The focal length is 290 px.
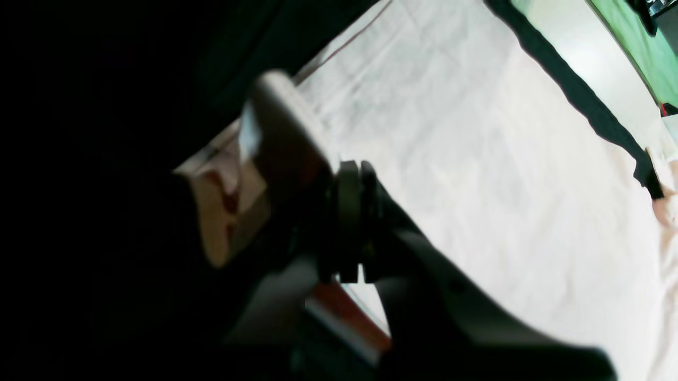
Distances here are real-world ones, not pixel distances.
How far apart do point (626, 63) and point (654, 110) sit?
9.7 cm

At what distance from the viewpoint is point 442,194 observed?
22.3 cm

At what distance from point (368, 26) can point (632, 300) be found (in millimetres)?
370

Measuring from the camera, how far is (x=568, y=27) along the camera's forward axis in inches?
17.52

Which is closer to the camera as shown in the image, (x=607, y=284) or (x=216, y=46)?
(x=216, y=46)

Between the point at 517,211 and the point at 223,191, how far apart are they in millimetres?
240

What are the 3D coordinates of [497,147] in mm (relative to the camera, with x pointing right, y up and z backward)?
(143, 43, -270)

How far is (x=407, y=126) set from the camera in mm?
231

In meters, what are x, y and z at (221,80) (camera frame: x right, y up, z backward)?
(-0.072, 0.067, -0.169)

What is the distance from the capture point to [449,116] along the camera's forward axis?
0.256m

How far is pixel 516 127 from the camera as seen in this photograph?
29.4 cm

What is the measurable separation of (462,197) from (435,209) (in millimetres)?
32

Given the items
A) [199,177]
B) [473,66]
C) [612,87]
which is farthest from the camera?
[612,87]

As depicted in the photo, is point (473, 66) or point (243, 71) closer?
point (243, 71)

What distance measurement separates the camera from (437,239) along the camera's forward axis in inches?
8.17

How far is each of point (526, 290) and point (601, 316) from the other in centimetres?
9.7

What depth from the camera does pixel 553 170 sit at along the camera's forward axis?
0.297 meters

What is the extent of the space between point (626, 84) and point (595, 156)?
251 mm

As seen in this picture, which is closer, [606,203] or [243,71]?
[243,71]

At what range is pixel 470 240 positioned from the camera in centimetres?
22.0

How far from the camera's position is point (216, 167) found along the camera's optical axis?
15.9cm

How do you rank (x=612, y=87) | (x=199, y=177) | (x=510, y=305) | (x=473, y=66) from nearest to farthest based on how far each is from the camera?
1. (x=199, y=177)
2. (x=510, y=305)
3. (x=473, y=66)
4. (x=612, y=87)

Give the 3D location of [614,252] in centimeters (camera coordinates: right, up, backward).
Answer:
(28.3, -6.2, -29.7)
